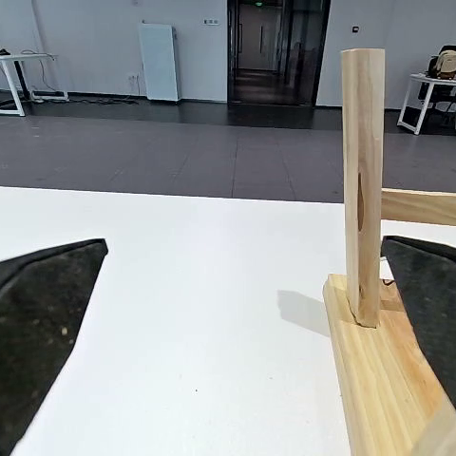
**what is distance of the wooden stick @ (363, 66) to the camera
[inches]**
Approximately 7.9 inches.

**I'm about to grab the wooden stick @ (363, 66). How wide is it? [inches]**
I'd say 1.2 inches.

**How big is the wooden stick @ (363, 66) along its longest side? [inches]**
It comes to about 8.8 inches.

